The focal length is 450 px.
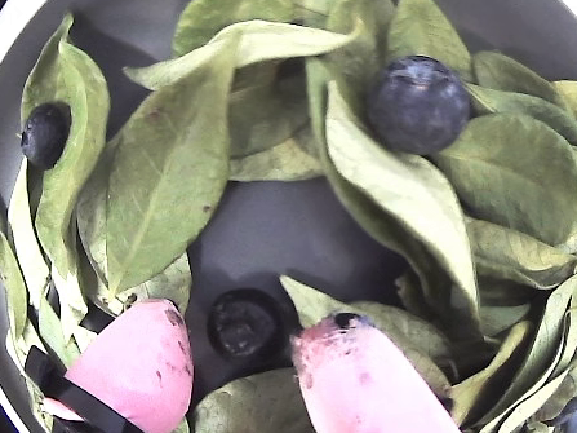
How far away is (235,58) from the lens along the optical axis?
0.328 feet

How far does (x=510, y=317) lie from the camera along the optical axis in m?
0.110

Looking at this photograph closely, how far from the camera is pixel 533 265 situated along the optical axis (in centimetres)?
10.7

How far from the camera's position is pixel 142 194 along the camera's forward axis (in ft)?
0.336

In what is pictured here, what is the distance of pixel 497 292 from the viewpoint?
110 millimetres

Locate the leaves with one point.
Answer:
[172, 162]
